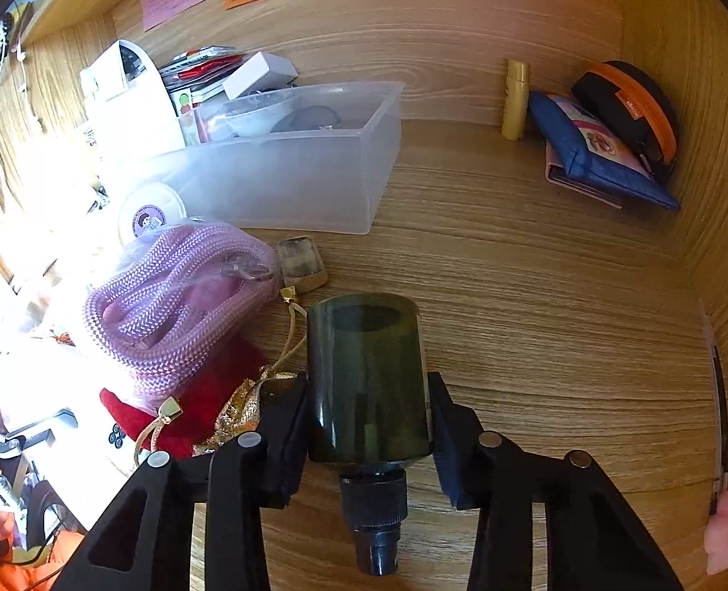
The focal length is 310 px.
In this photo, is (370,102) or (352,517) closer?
(352,517)

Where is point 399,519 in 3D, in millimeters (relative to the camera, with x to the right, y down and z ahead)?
(11, 69, 78)

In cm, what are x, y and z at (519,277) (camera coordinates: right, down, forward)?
(9.1, -1.1, 16.6)

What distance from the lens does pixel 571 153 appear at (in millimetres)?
179

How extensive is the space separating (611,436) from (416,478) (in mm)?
94

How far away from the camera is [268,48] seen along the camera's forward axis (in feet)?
1.04

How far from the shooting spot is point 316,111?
0.28 meters

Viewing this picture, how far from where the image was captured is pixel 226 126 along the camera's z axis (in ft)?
1.05

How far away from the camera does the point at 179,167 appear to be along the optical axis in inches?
7.26

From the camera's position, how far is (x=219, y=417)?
0.350 ft

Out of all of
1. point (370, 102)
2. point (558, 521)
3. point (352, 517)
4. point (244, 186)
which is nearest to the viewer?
point (558, 521)

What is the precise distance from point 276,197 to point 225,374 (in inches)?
4.84

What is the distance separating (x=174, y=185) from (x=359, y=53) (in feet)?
0.94

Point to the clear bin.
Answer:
(291, 172)

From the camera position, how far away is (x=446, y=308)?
0.512 feet

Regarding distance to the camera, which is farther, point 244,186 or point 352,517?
point 244,186

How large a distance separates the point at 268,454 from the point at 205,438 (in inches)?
2.02

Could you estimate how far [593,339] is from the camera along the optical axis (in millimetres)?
132
